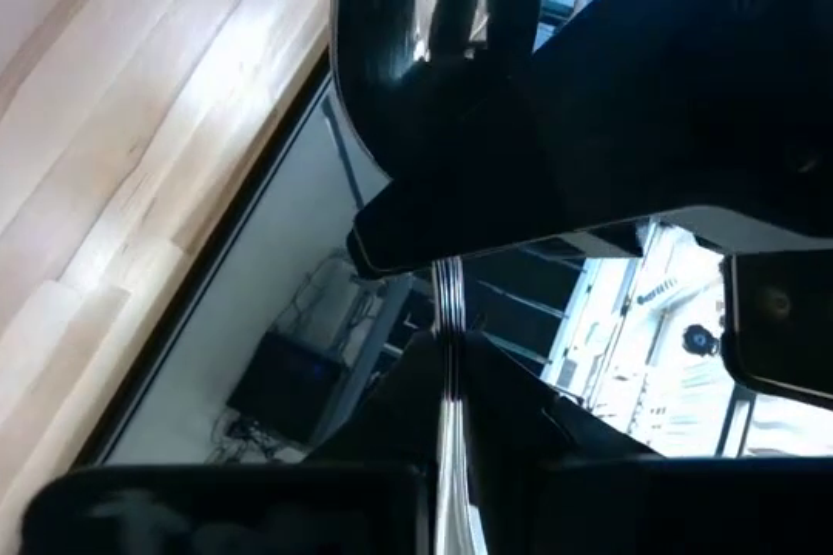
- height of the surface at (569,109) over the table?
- 11.4 inches
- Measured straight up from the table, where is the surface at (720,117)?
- 12.3 inches
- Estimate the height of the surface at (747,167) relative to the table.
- 12.5 inches
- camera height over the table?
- 11.5 inches
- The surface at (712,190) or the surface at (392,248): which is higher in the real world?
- the surface at (712,190)
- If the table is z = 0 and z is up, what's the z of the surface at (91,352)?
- 0.0 inches
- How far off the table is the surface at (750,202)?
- 12.6 inches
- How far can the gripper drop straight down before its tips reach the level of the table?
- 11.3 inches
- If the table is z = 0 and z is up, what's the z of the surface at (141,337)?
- 0.0 inches
